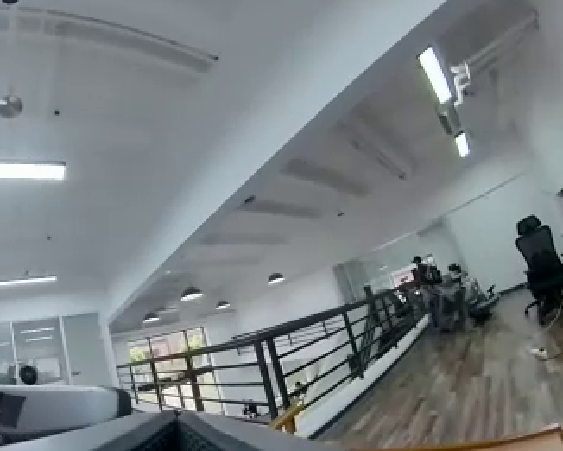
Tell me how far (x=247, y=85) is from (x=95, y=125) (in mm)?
1750

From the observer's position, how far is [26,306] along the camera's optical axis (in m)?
3.350

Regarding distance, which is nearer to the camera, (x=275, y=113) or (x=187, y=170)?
(x=275, y=113)

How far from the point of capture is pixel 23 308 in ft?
10.756

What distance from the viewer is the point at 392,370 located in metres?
3.233

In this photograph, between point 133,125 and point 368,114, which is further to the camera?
point 368,114

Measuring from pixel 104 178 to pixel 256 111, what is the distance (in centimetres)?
246.1

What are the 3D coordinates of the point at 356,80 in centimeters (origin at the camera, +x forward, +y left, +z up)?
(154.0, -46.9, 83.2)

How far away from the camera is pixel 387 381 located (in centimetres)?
288.0

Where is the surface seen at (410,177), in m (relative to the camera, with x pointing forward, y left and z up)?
(6.774, -3.202, 1.232)

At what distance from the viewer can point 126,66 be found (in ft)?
6.826

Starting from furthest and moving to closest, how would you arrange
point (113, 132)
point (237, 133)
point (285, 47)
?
point (113, 132), point (237, 133), point (285, 47)

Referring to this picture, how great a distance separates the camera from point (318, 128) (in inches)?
71.63

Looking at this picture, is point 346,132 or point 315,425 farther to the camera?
point 346,132

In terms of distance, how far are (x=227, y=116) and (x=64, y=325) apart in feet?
16.993

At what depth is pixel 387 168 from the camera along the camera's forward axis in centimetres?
608.1

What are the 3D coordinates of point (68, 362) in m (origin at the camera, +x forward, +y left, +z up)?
(3.521, 4.143, -2.699)

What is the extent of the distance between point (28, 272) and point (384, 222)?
8.789 meters

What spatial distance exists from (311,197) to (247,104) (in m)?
4.272

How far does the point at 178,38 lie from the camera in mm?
2016

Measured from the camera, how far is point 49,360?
3.260 m

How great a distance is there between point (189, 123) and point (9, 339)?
5256 millimetres

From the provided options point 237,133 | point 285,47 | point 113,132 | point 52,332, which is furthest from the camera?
point 52,332
